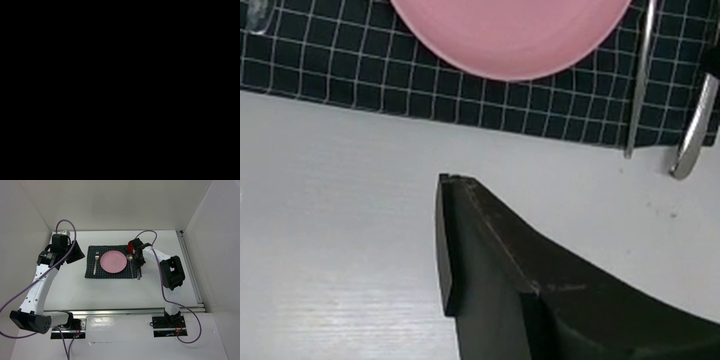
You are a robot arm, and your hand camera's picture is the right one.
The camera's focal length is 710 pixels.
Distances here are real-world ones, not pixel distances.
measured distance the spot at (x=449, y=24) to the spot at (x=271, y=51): 11 cm
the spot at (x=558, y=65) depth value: 45 cm
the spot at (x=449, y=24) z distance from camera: 43 cm
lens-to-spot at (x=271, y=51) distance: 38 cm
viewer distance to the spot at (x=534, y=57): 45 cm
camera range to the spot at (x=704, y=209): 58 cm
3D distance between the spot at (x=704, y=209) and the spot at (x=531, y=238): 50 cm
